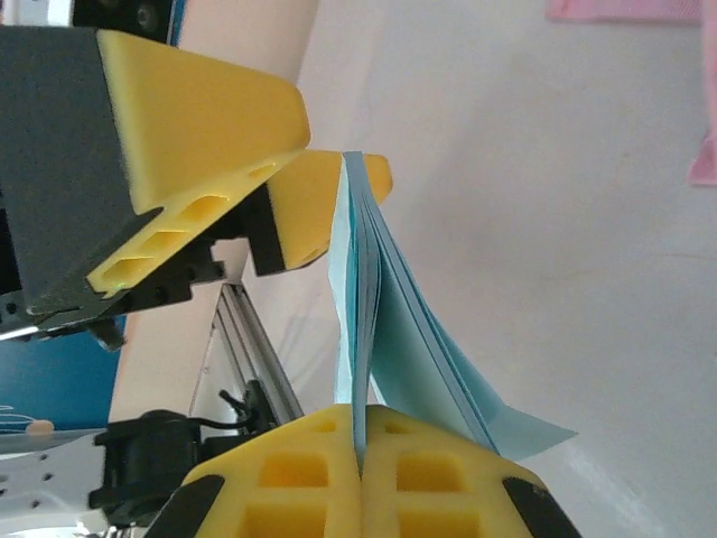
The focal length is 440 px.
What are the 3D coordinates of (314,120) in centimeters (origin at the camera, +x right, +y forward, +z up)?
(-4.4, 46.1, 15.6)

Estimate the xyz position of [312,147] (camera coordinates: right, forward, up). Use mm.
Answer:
(-46, 459, 127)

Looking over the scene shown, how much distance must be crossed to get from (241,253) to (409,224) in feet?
1.320

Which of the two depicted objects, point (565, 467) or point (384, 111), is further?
point (384, 111)

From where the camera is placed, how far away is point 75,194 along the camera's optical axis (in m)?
0.086

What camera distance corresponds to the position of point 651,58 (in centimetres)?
17.4

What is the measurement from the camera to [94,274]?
9.7 cm

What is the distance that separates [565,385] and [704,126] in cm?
11.1

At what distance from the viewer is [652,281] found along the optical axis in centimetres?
16.3

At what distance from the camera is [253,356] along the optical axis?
1.711ft

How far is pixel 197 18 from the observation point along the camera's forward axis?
1.664ft

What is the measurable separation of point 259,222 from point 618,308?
0.472 feet

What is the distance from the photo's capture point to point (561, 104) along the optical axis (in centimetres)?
20.7

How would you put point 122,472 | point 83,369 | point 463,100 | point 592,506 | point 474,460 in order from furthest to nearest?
1. point 83,369
2. point 122,472
3. point 463,100
4. point 592,506
5. point 474,460

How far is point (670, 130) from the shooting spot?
0.165m

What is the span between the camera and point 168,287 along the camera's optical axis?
0.178 m

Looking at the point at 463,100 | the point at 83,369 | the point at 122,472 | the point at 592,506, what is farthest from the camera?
the point at 83,369

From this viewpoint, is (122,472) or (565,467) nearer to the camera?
(565,467)

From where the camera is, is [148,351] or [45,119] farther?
[148,351]

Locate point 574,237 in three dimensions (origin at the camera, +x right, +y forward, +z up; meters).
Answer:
(0.096, 0.193, 0.014)

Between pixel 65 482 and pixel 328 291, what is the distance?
0.791 ft

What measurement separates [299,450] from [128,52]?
0.076m

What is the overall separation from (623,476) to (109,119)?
19.8 cm
